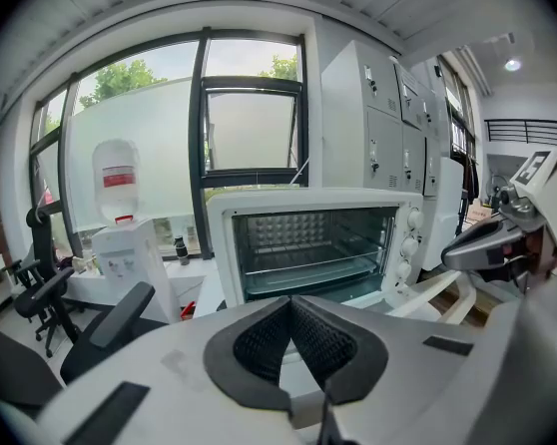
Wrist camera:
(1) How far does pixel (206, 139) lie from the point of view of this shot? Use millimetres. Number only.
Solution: 1104
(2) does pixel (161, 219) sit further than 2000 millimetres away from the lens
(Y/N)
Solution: N
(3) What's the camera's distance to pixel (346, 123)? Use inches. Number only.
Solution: 27.3
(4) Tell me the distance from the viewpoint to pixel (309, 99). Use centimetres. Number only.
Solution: 105.9
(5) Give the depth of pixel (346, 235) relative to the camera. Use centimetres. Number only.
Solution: 44.1
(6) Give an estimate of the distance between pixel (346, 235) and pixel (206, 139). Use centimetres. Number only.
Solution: 128.3
